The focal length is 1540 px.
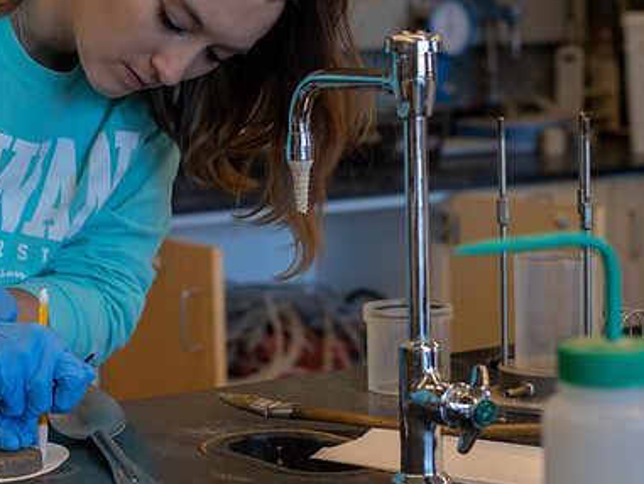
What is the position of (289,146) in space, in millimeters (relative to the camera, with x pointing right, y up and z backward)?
(-28, 84, -1353)

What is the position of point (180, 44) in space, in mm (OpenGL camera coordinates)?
(-137, 190, -1474)

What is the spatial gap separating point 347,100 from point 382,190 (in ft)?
5.90

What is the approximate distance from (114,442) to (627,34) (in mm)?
2926

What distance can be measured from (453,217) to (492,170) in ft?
0.73

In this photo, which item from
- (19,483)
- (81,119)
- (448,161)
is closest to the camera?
(19,483)

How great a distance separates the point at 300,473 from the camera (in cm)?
134

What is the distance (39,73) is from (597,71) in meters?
3.12

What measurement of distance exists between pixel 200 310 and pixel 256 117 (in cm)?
136

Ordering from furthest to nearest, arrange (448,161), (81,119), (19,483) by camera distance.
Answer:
(448,161)
(81,119)
(19,483)

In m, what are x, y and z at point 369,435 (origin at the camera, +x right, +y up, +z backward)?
(0.04, -0.18, -1.47)

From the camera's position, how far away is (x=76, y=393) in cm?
135

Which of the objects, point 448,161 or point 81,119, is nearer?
point 81,119

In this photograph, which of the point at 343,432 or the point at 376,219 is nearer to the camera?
the point at 343,432

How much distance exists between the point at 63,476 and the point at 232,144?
0.48 m

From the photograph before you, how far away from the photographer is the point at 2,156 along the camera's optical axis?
155cm

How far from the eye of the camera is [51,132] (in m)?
1.59

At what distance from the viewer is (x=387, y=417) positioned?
1.55m

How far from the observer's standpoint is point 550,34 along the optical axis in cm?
440

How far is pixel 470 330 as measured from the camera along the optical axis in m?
3.40

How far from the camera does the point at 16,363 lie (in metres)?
1.31

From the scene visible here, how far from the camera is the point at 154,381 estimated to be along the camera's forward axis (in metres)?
3.15

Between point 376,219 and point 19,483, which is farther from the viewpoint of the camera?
point 376,219
